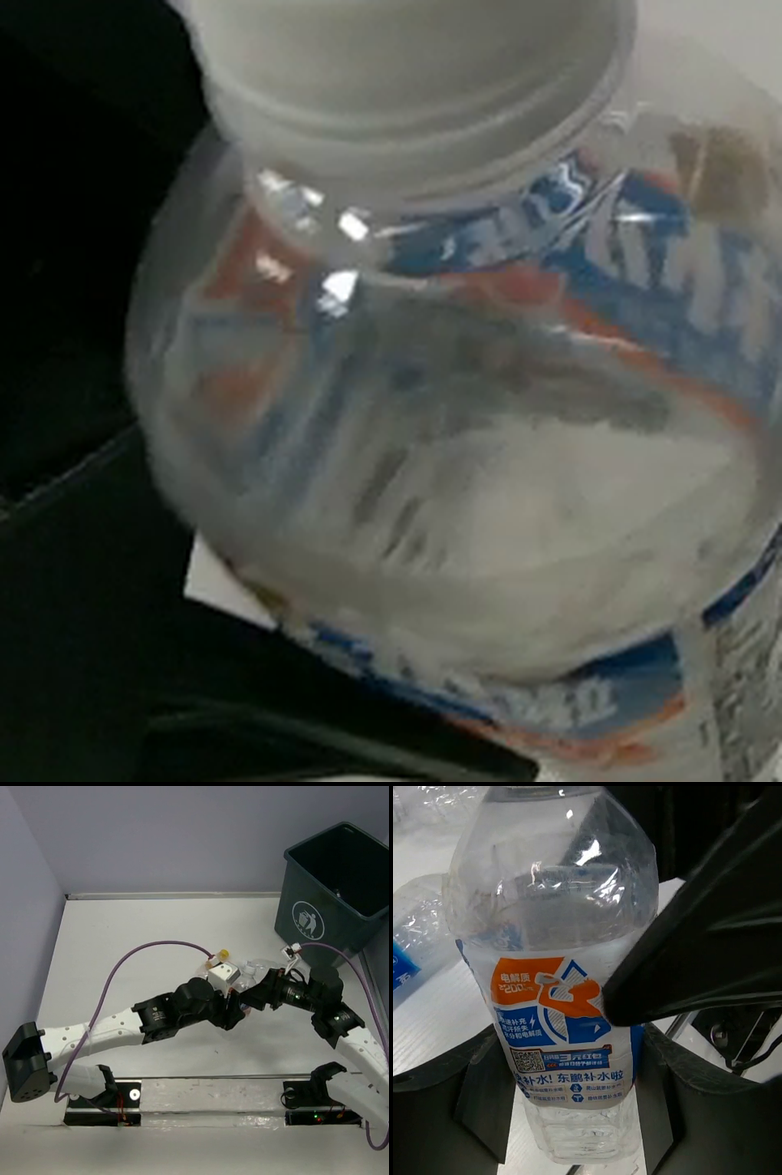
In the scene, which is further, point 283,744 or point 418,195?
point 283,744

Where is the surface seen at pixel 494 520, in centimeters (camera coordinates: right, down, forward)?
(0.9, 1.1, 11.3)

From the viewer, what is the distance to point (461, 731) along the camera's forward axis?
0.564 ft

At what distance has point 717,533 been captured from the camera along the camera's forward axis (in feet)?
0.365

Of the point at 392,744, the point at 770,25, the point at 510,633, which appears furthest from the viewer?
the point at 770,25

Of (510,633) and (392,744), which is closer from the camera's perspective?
(510,633)

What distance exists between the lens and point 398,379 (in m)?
0.111

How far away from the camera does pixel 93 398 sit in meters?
0.210

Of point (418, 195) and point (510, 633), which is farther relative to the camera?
point (510, 633)

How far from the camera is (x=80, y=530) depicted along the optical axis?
12.3 cm

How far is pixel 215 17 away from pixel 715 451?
5.3cm

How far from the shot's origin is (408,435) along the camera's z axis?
0.370 ft

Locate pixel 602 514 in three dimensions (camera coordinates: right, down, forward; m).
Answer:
(0.018, 0.010, 0.110)

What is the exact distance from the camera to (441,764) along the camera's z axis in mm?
173

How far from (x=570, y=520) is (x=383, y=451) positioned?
17 mm

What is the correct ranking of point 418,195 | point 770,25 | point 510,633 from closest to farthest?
1. point 418,195
2. point 510,633
3. point 770,25

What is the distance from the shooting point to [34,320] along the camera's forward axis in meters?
0.199

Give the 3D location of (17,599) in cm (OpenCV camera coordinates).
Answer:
(-2.9, 1.6, 11.2)

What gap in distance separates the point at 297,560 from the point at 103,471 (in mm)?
21

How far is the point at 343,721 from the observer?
6.69 inches

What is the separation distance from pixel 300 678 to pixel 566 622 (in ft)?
0.196

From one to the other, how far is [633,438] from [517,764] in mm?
78

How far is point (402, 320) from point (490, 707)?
49 millimetres
